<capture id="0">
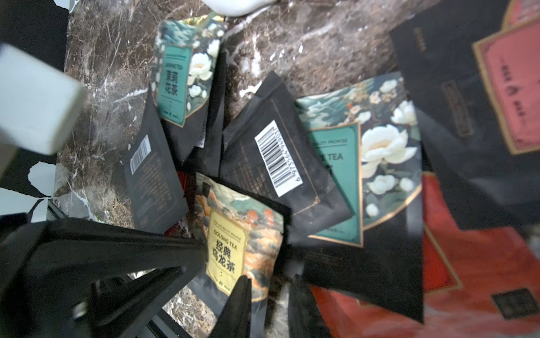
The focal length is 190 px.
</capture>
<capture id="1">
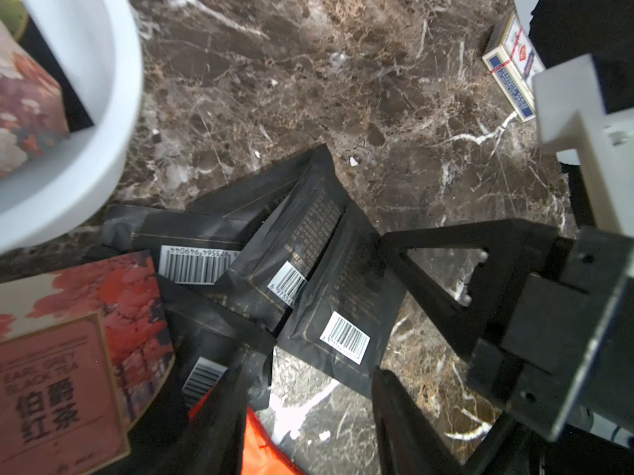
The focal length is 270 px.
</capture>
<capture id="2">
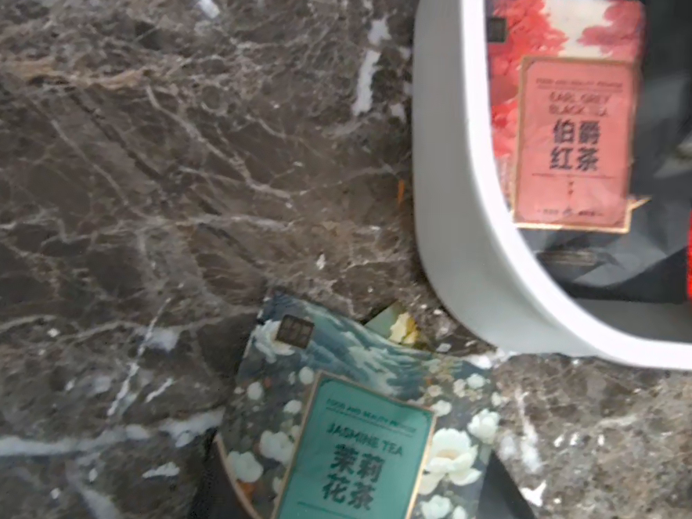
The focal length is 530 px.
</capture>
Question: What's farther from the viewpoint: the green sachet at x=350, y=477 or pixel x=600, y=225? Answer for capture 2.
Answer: pixel x=600, y=225

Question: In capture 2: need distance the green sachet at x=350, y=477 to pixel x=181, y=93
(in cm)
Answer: 12.2 cm

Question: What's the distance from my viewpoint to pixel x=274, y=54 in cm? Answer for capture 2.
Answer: 18.9 cm

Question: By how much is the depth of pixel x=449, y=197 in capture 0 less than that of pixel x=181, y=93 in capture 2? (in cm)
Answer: 10.5 cm

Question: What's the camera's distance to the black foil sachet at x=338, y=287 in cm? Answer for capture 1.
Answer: 16.3 cm

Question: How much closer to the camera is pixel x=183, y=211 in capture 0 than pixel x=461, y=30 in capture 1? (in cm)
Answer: 13.3 cm

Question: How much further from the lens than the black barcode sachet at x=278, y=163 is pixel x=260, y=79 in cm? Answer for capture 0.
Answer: 2.1 cm

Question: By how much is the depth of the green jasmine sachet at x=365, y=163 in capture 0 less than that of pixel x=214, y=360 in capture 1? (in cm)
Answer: 4.0 cm

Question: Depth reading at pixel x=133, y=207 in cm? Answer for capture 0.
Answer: 16.8 cm

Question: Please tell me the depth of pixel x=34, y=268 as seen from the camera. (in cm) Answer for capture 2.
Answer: 15.1 cm

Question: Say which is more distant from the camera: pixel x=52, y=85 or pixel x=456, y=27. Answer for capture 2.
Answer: pixel x=52, y=85

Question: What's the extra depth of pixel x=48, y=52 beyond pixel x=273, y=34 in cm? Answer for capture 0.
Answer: 25.9 cm

